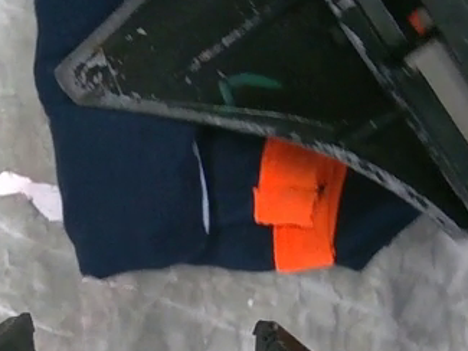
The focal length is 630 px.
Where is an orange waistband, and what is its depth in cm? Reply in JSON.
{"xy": [298, 192], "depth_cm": 20.8}
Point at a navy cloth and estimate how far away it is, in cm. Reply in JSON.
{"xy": [128, 156], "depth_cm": 20.2}
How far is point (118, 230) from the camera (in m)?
0.211
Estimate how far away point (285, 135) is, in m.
0.165
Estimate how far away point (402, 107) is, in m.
0.145
